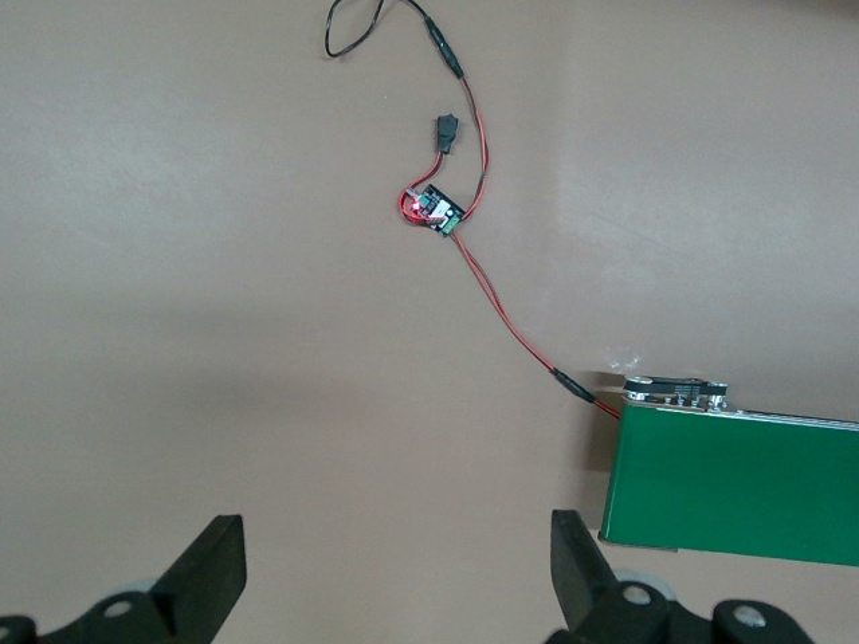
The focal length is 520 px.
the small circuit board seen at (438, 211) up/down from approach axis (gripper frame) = 15.1 cm up
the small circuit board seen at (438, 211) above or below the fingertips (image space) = Above
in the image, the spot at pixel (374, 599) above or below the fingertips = Below
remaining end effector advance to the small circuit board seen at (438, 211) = 40.1 cm
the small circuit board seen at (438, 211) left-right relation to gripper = Right
